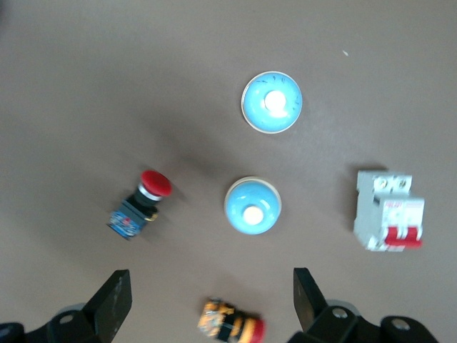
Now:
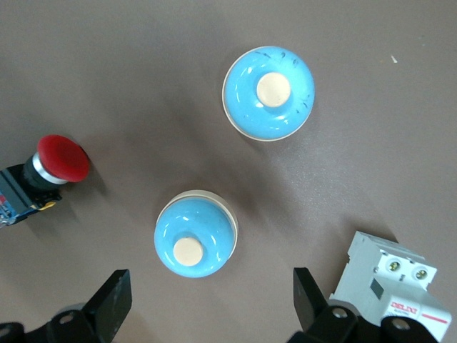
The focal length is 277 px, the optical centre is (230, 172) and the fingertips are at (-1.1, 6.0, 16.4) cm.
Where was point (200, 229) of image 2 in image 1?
[256, 200]
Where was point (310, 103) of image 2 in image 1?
[299, 100]
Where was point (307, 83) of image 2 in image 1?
[294, 90]
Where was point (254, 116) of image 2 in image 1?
[268, 120]
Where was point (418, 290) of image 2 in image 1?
[404, 195]
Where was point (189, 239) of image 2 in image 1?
[251, 207]
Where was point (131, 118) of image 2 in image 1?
[187, 145]
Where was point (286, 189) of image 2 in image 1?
[302, 158]
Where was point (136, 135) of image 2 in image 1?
[192, 155]
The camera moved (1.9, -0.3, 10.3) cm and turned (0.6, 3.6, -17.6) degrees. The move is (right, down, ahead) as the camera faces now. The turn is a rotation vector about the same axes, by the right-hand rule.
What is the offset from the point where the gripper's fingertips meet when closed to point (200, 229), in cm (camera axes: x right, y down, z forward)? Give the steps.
Match in image 1: (256, 200)
Lens distortion: small
With the camera's turn undone = (256, 200) rotated by (-0.6, -3.6, 17.6) degrees = (229, 207)
Parallax in x = 229 - 200 = 29 px
Pixels from centre = 229 - 230 = -1 px
Depth = (focal length * move right - pixels from centre * move ahead) / parallax = (277 * 1.9 - (-1) * 10.3) / 29 = (526.3 - (-10.3)) / 29 = 536.6 / 29 = 18.5 cm
Right of the camera = (x - centre x) * depth / focal length = (200 - 230) * 18.5 / 277 = -2.0 cm
Down from the camera = (y - centre y) * depth / focal length = (229 - 172) * 18.5 / 277 = 3.8 cm
From the fingertips = (right, down, depth) - fingertips = (-2.0, 3.8, 18.5) - (-1.1, 6.0, 16.4) = (-0.9, -2.2, 2.1) cm
Between the fingers? no
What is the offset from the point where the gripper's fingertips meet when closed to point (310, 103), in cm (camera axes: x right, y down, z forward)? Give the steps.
Match in image 1: (299, 100)
Lens distortion: small
With the camera's turn undone = (299, 100) rotated by (-0.6, -3.6, 17.6) degrees = (299, 125)
Parallax in y = 125 - 103 = 22 px
Pixels from centre = 125 - 172 = -47 px
Depth = (focal length * move down - pixels from centre * move ahead) / parallax = (277 * (-0.3) - (-47) * 10.3) / 22 = (-83.1 - (-484.1)) / 22 = 401 / 22 = 18.2 cm
Right of the camera = (x - centre x) * depth / focal length = (310 - 230) * 18.2 / 277 = 5.3 cm
Down from the camera = (y - centre y) * depth / focal length = (103 - 172) * 18.2 / 277 = -4.5 cm
From the fingertips = (right, down, depth) - fingertips = (5.3, -4.5, 18.2) - (-1.1, 6.0, 16.4) = (6.4, -10.5, 1.8) cm
Between the fingers? no
